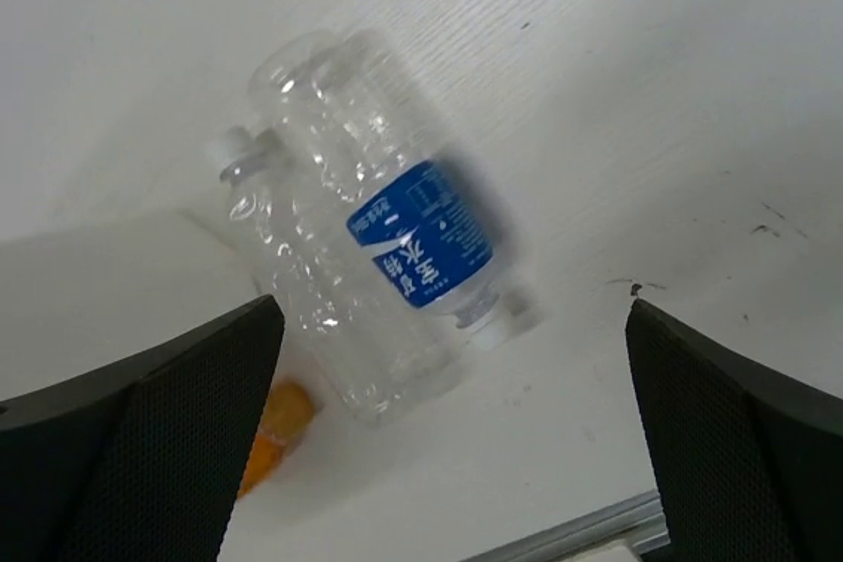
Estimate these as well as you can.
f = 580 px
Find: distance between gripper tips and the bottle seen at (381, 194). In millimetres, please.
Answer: approximately 185 mm
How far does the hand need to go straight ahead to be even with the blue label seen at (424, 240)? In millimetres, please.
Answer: approximately 123 mm
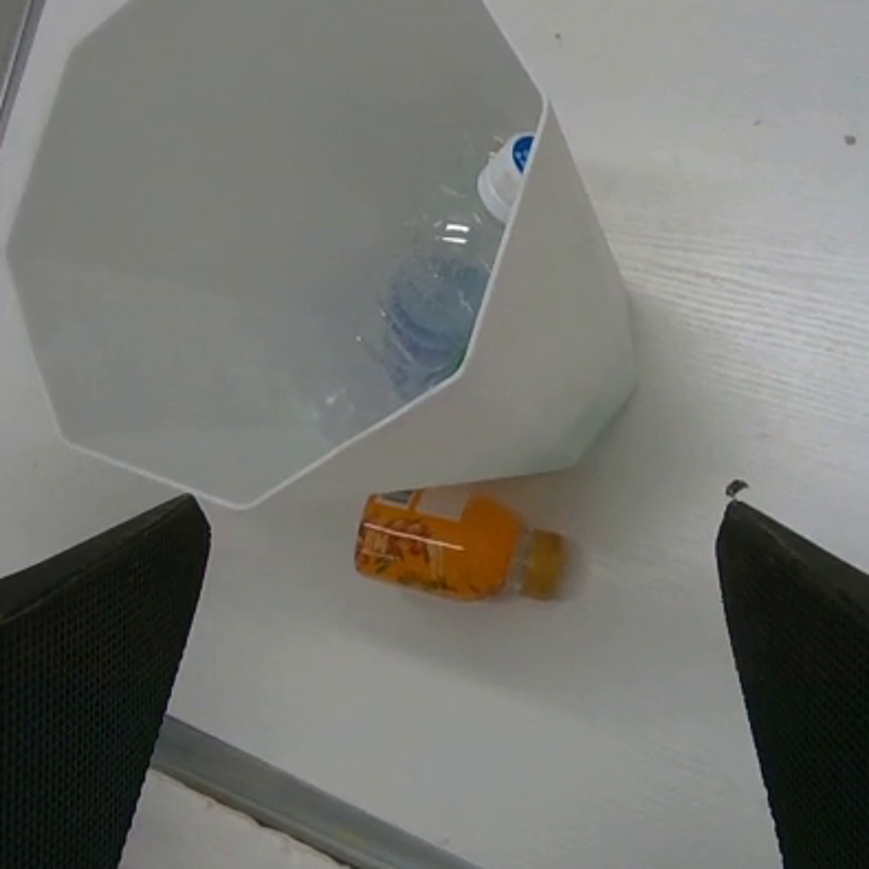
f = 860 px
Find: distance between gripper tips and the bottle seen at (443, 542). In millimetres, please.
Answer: approximately 349 mm
